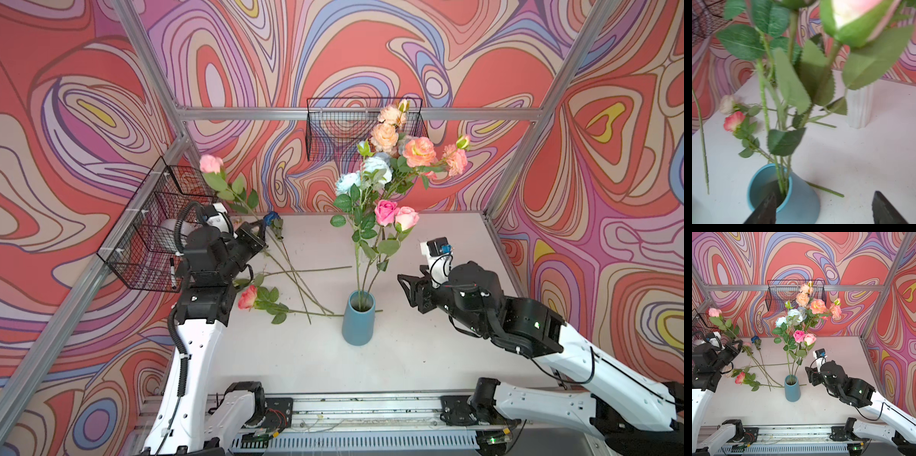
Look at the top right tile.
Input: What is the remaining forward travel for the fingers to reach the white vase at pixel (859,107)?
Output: 0.344 metres
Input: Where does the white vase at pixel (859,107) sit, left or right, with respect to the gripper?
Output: right
